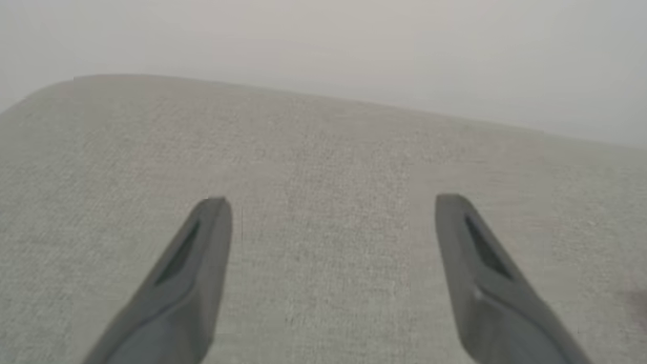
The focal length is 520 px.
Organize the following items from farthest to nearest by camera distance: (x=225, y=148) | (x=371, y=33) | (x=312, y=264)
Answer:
(x=371, y=33) → (x=225, y=148) → (x=312, y=264)

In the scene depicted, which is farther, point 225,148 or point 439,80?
point 439,80

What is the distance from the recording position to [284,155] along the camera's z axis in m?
0.381

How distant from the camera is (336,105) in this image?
0.460 metres

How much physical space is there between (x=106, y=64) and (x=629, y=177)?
0.608 metres

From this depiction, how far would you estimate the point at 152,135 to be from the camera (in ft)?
1.296

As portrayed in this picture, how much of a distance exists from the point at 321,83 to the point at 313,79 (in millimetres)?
12

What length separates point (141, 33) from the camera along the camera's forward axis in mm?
643

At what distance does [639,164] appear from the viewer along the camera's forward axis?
41.4 cm

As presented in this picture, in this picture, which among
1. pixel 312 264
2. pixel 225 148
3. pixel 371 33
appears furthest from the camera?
pixel 371 33

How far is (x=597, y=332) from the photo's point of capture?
0.882 ft

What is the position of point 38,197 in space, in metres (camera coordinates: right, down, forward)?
(-0.176, 0.009, 0.327)

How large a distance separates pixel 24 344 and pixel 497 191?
290 mm

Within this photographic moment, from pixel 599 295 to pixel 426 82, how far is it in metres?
0.404

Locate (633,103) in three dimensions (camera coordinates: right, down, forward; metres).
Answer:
(0.398, -0.099, 0.642)

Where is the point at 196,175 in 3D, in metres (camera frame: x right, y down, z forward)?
(-0.085, -0.005, 0.353)

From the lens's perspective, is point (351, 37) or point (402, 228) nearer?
point (402, 228)

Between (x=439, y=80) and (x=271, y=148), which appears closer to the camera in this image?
(x=271, y=148)

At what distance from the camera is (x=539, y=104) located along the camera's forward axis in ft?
2.139

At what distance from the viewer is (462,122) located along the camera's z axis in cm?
44.8

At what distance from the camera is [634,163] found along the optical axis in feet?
1.357

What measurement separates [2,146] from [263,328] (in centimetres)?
25.1

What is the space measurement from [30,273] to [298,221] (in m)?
0.144
